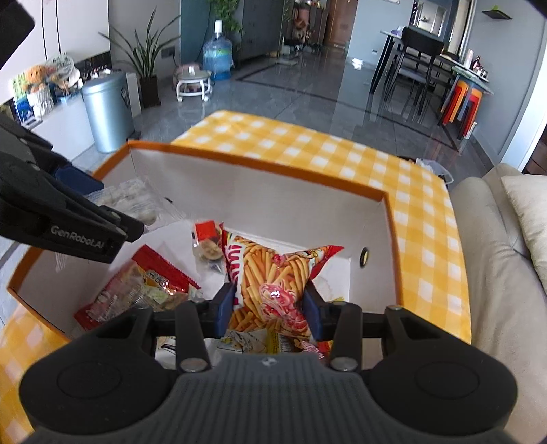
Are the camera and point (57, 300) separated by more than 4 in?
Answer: yep
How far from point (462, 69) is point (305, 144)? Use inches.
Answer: 95 in
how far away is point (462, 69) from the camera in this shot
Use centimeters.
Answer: 152 cm
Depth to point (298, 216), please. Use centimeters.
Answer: 28 cm
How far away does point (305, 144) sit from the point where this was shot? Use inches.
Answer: 19 in
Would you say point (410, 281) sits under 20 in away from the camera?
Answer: yep
